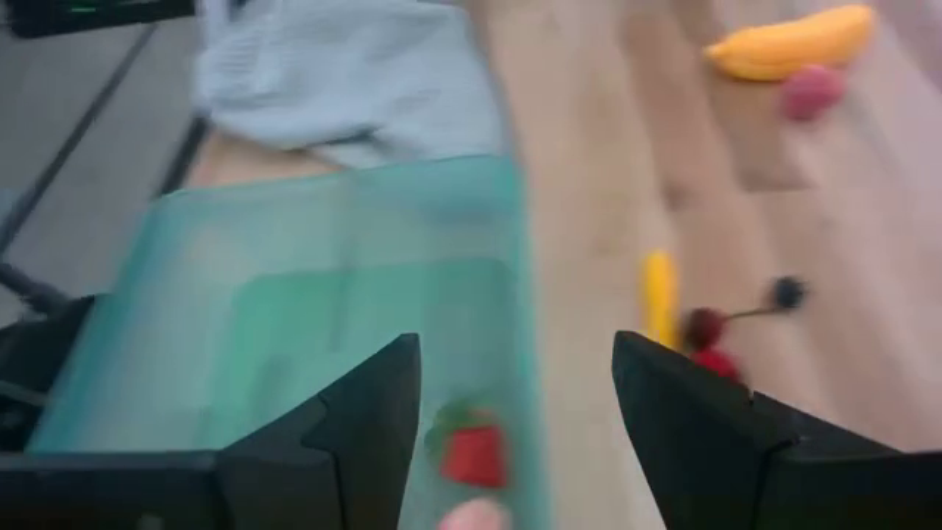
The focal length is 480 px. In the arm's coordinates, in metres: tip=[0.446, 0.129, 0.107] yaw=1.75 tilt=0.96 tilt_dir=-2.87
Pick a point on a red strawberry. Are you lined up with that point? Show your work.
Red strawberry: pixel (474, 454)
Going straight down, the gripper lands at: (530, 463)
Error right in the image ≈ -0.021 m
Error up in the image ≈ 0.000 m
Image right, in the arm's axes = (cos(yaw), sin(yaw)) = (cos(1.75), sin(1.75)) = (-0.178, 0.984)
Image up, in the arm's axes = (-sin(yaw), cos(yaw)) = (-0.984, -0.178)
Move = error right × image right + error up × image up = -0.021 × (-0.178, 0.984) + 0.000 × (-0.984, -0.178) = (0.004, -0.021) m
New position = tip + move = (0.446, 0.129) + (0.004, -0.021) = (0.450, 0.108) m
Length of the move = √(0.004² + (-0.021)²) = 0.021 m
Lined up (within 0.02 m)? 0.021 ≥ 0.02, so no
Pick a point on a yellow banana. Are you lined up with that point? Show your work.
Yellow banana: pixel (788, 43)
Going straight down, the gripper lands at: (530, 463)
Error right in the image ≈ 0.176 m
Error up in the image ≈ 0.236 m
Image right, in the arm's axes = (cos(yaw), sin(yaw)) = (cos(1.75), sin(1.75)) = (-0.178, 0.984)
Image up, in the arm's axes = (-sin(yaw), cos(yaw)) = (-0.984, -0.178)
Move = error right × image right + error up × image up = 0.176 × (-0.178, 0.984) + 0.236 × (-0.984, -0.178) = (-0.264, 0.131) m
New position = tip + move = (0.446, 0.129) + (-0.264, 0.131) = (0.182, 0.260) m
Length of the move = √((-0.264)² + 0.131²) = 0.295 m
Lined up (within 0.02 m)? 0.295 ≥ 0.02, so no
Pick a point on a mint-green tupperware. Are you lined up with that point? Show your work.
Mint-green tupperware: pixel (280, 296)
Going straight down, the gripper lands at: (530, 463)
Error right in the image ≈ -0.137 m
Error up in the image ≈ 0.095 m
Image right, in the arm's axes = (cos(yaw), sin(yaw)) = (cos(1.75), sin(1.75)) = (-0.178, 0.984)
Image up, in the arm's axes = (-sin(yaw), cos(yaw)) = (-0.984, -0.178)
Move = error right × image right + error up × image up = -0.137 × (-0.178, 0.984) + 0.095 × (-0.984, -0.178) = (-0.069, -0.152) m
New position = tip + move = (0.446, 0.129) + (-0.069, -0.152) = (0.377, -0.023) m
Length of the move = √((-0.069)² + (-0.152)²) = 0.167 m
Lined up (within 0.02 m)? 0.167 ≥ 0.02, so no
